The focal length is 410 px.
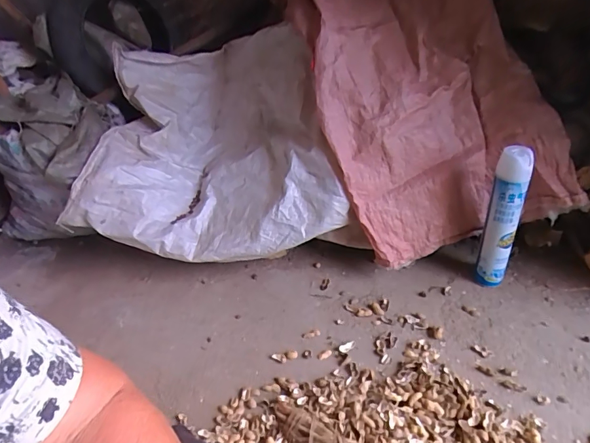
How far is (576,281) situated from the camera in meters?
0.99

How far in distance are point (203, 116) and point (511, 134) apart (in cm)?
86.9

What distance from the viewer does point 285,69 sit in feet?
3.75

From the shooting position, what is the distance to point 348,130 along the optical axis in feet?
3.34

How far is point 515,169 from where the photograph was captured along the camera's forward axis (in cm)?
85.5

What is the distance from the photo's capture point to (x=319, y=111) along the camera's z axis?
0.99 meters

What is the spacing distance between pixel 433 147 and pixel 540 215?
0.30 meters

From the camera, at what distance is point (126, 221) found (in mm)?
1062

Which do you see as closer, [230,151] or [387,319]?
[387,319]

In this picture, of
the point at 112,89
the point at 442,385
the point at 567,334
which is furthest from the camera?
the point at 112,89

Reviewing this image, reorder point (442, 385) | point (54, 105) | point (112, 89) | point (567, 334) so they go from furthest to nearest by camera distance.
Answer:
point (112, 89)
point (54, 105)
point (567, 334)
point (442, 385)

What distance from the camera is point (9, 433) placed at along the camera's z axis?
20.6cm

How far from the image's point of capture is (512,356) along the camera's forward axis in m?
0.84

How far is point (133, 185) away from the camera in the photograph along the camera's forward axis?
3.456 feet

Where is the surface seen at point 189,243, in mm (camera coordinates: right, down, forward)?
(-272, 57, 1066)

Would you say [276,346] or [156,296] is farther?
[156,296]

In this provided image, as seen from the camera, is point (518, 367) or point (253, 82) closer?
point (518, 367)

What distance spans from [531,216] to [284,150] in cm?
63.3

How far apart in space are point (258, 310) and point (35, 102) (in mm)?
791

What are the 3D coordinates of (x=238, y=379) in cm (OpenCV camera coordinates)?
(-11.6, 32.5, 85.2)

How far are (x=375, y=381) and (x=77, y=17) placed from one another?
3.876 feet

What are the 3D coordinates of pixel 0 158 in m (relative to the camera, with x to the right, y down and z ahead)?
(-0.790, -0.168, 1.110)

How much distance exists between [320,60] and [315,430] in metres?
0.88
